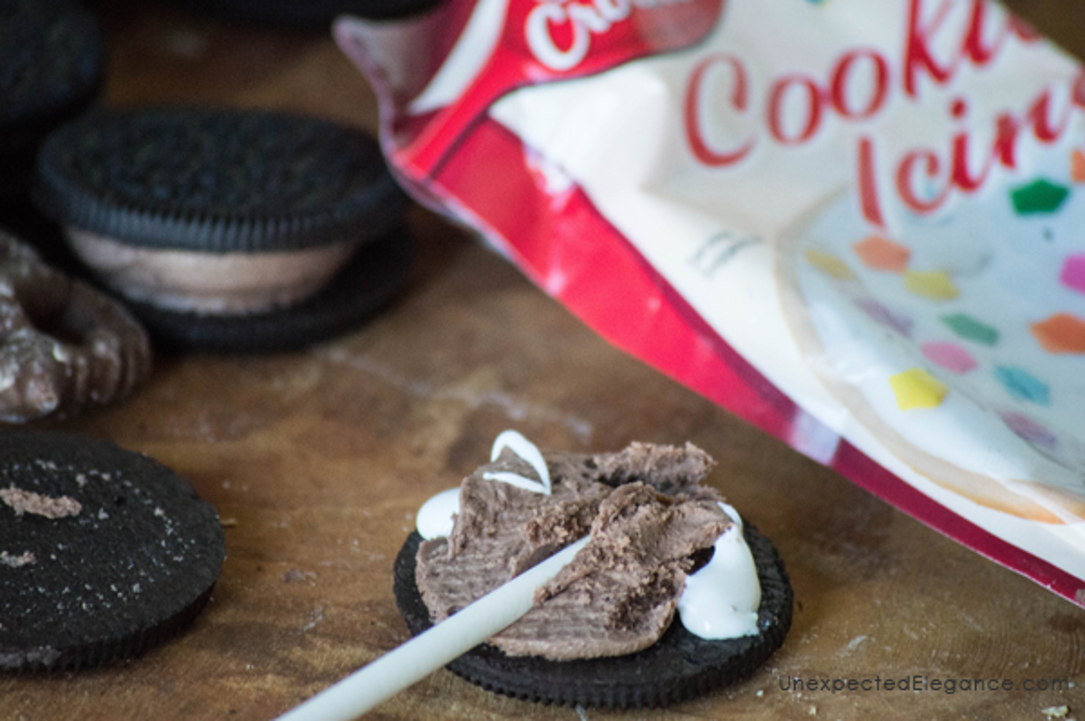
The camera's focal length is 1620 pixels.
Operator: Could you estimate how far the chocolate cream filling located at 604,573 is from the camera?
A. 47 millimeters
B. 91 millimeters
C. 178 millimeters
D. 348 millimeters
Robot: C
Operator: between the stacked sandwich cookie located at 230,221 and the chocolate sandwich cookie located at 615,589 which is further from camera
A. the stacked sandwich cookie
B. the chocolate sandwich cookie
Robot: A
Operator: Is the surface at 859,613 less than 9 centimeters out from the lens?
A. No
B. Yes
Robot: A
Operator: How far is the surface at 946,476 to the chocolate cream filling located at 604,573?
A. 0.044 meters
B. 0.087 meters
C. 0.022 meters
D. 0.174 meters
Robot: A
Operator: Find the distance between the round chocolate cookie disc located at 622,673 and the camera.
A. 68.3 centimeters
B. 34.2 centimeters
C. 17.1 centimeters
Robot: C
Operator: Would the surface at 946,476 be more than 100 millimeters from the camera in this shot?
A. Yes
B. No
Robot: A
